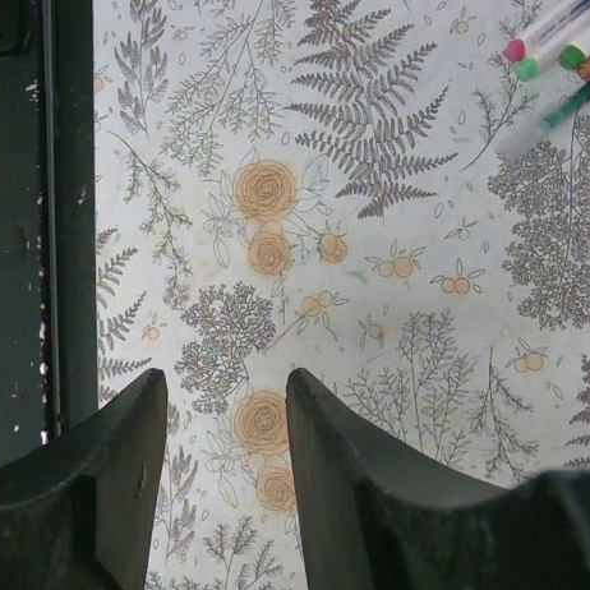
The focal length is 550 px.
What left-right shift would put the TCP in line with the green pen near [556, 114] in mm? Roughly is fine.

Something like 200 mm right.

How far in front of the tool tip does the pink marker near [537, 31] sit along the tool axis, ignoring sideways offset in mm? Roughly is fine.

266 mm more.

left or right of the gripper, the pink marker near [537, 31]?

The pink marker near [537, 31]? right.

If the hand keeps moving straight where it points, how far until the fingertips are level with the green pen near [556, 114] in mm? Roughly is fine.

225 mm from the fingertips.

